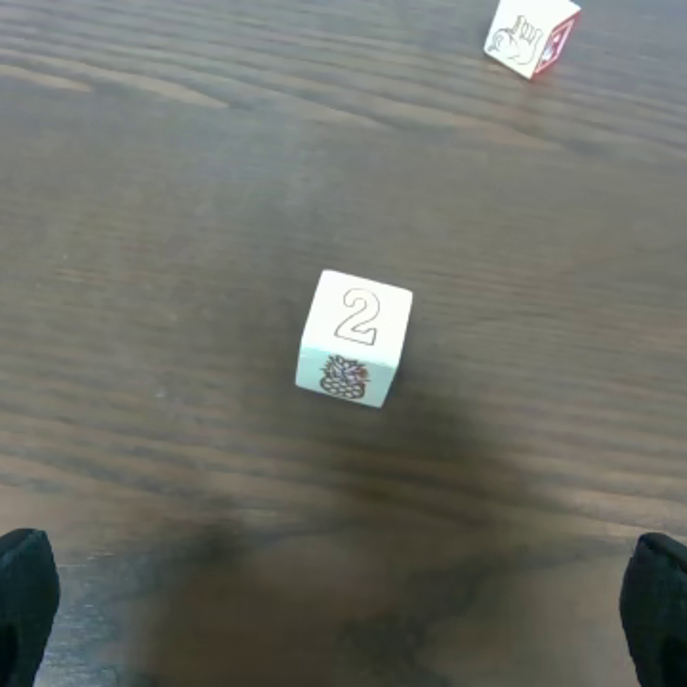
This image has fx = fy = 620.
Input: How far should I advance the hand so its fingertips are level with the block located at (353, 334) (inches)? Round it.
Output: 4
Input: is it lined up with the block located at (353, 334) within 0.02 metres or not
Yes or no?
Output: yes
